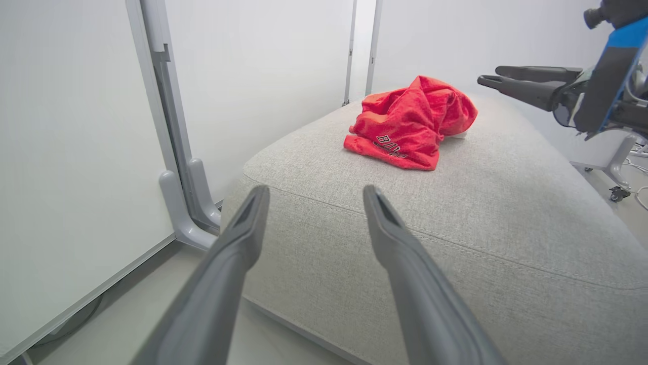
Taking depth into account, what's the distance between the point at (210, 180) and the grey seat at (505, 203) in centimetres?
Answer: 66.4
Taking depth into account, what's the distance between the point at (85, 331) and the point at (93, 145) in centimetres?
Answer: 37.2
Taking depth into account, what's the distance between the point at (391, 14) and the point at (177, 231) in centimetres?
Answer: 132.5
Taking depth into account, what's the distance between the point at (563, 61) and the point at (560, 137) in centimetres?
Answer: 37.4
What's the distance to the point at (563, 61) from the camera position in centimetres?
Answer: 92.5
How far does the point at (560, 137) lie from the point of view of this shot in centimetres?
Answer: 112.2
